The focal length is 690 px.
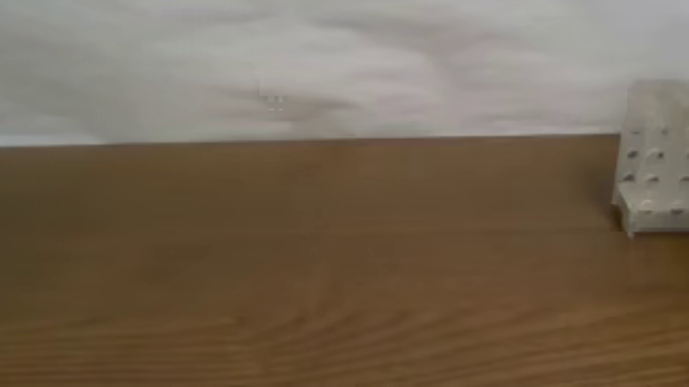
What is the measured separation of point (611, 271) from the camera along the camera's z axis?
0.43m

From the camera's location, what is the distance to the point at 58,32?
61.9cm

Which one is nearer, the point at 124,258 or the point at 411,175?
the point at 124,258

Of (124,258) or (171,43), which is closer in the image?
(124,258)

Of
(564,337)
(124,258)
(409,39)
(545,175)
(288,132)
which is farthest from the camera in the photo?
(288,132)

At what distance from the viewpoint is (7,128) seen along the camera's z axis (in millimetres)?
665

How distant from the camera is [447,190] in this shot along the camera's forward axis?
1.785 feet

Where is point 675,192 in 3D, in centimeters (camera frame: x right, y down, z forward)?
(22.8, -0.1, 45.4)

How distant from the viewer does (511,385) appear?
34.7 cm

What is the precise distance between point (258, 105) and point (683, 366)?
1.390 feet

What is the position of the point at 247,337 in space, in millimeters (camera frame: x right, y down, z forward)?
(-54, 83, 400)

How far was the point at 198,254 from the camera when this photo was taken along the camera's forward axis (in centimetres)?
48.3

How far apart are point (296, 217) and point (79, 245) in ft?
0.50

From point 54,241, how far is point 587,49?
1.497ft

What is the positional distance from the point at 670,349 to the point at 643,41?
323 mm

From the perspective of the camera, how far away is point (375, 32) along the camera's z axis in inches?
23.56

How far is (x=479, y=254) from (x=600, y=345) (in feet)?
0.37

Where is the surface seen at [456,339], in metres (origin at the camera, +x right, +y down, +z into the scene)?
(0.064, 0.083, 0.384)

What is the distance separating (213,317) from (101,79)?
1.022 ft

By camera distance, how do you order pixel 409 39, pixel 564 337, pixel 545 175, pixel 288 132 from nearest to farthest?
pixel 564 337
pixel 545 175
pixel 409 39
pixel 288 132

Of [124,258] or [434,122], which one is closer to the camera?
[124,258]

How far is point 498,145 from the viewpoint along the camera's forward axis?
614 mm

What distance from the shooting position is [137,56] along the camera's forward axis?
62.4cm
